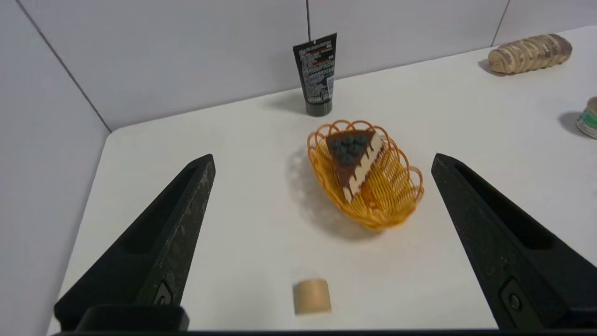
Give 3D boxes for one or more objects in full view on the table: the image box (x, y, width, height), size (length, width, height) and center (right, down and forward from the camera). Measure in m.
small tan cylinder: [293, 279, 39, 36]; [0.038, 0.029, 0.023]; [0.014, 0.136, 0.313] m

